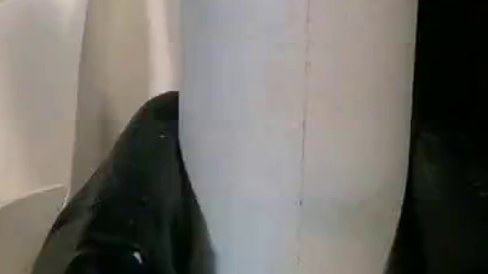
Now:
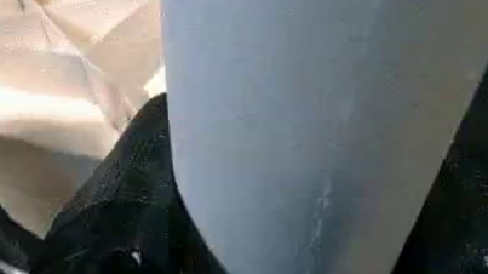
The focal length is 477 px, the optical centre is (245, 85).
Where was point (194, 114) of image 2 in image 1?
moved
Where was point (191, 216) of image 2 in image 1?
moved
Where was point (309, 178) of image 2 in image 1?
moved
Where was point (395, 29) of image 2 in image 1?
moved
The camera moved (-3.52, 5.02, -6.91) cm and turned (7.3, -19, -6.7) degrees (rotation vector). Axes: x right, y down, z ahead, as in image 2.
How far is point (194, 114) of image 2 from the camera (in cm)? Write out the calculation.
Match in image 1: it moved, so can't triangulate
Depth: about 6.0 cm
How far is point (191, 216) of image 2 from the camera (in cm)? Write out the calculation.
Match in image 1: it moved, so can't triangulate
Depth: about 7.0 cm
